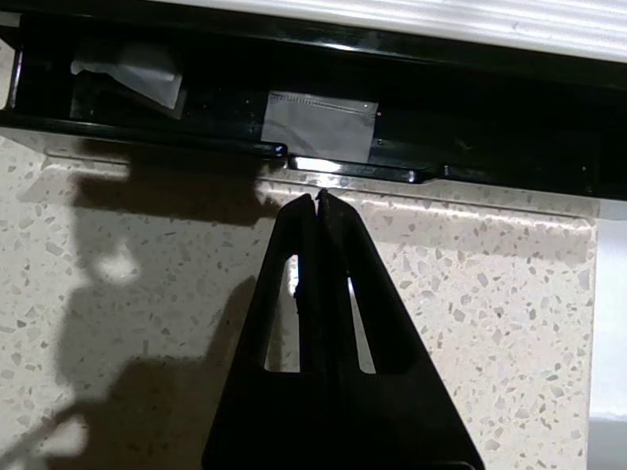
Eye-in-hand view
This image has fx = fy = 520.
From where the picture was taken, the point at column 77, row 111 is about 0.175 m away.
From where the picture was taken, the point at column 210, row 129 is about 0.181 m away.
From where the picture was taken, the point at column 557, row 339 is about 0.208 m away.
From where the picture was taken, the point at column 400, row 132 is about 0.190 m away.
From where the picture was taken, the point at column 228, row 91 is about 0.183 m away.
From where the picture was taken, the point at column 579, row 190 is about 0.153 m away.
